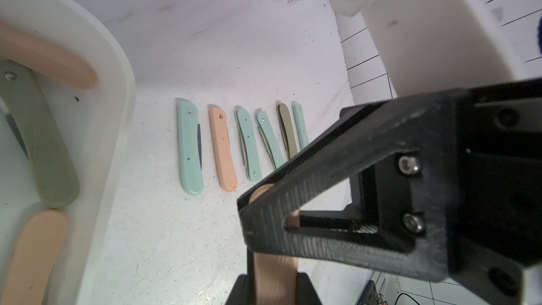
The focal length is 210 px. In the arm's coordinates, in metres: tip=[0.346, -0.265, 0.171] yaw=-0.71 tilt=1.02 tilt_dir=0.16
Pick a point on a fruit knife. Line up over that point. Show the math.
Fruit knife: at (273, 302)
Where the gripper would land: (264, 282)
Gap right in the image ~ -0.005 m (as if seen from straight overhead; perspective puts the point's pixel right of the landing spot)
Gap up in the image ~ -0.005 m
Image right, in the arm's axes = (cos(yaw), sin(yaw)) = (cos(-0.71), sin(-0.71)) = (0.758, -0.652)
Image up, in the arm's axes = (-sin(yaw), cos(yaw)) = (0.652, 0.758)
Move = gap right * image right + gap up * image up = -0.005 * (0.758, -0.652) + (-0.005) * (0.652, 0.758) = (-0.007, -0.001) m
New position = tip + move = (0.346, -0.265) + (-0.007, -0.001) = (0.339, -0.266) m
Length of the move = sqrt((-0.007)**2 + (-0.001)**2) = 0.007 m
Lined up before moving (within 0.02 m)? 0.007 < 0.02, so yes
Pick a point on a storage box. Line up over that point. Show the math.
Storage box: at (123, 105)
Where the gripper would land: (264, 282)
Gap right in the image ~ -0.047 m
Gap up in the image ~ 0.096 m
Image right, in the arm's axes = (cos(yaw), sin(yaw)) = (cos(-0.71), sin(-0.71)) = (0.758, -0.652)
Image up, in the arm's axes = (-sin(yaw), cos(yaw)) = (0.652, 0.758)
Move = gap right * image right + gap up * image up = -0.047 * (0.758, -0.652) + 0.096 * (0.652, 0.758) = (0.027, 0.103) m
New position = tip + move = (0.346, -0.265) + (0.027, 0.103) = (0.373, -0.162) m
Length of the move = sqrt(0.027**2 + 0.103**2) = 0.106 m
Lined up before moving (within 0.02 m)? 0.106 >= 0.02, so no
